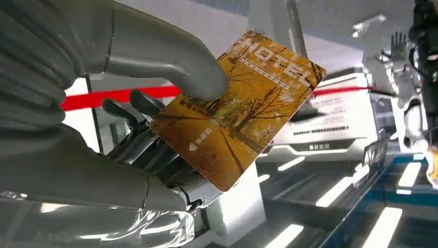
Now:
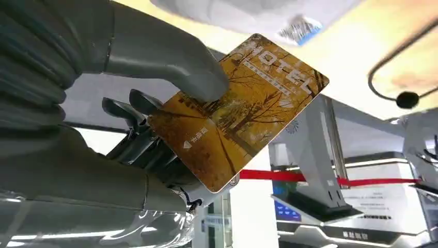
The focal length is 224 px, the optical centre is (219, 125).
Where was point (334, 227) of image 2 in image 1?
[302, 143]
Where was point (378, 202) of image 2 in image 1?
[339, 116]
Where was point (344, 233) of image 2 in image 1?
[310, 146]
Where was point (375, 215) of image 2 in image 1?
[335, 127]
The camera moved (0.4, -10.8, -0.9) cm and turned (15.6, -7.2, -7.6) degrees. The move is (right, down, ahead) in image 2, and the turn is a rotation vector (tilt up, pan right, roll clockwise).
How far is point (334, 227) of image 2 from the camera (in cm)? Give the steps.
Match in image 1: (302, 143)
Lens distortion: small
Corrected for the turn = (302, 143) rotated by (-15.6, 7.2, 7.6) degrees = (335, 225)
Disparity in y = 225 - 227 = -2 px, too small to triangulate
Depth by eye ~ 719.6 cm
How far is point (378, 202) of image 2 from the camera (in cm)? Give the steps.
Match in image 1: (339, 116)
Lens distortion: small
Corrected for the turn = (339, 116) rotated by (-15.6, 7.2, 7.6) degrees = (380, 200)
Disparity in x = 380 - 378 = 2 px, too small to triangulate
Depth by eye ~ 642.2 cm
